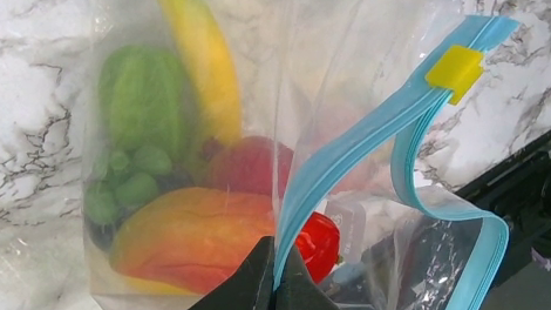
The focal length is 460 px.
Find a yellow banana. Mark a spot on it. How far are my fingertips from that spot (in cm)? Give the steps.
Where the fingertips would meet: pixel (276, 255), depth ≈ 14.9 cm
Yellow banana: pixel (197, 35), depth ≈ 31.2 cm
Ahead = object depth - fingertip depth = 31.2 - 14.9 = 16.3 cm
Right of the fingertips ≈ -6.1 cm
Down from the fingertips ≈ -12.9 cm
Straight-line distance = sqrt(ahead^2 + right^2 + down^2) = sqrt(16.3^2 + (-6.1)^2 + (-12.9)^2) = 21.7 cm
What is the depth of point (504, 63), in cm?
47.9
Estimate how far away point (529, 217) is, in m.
0.543
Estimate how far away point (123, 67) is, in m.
0.299
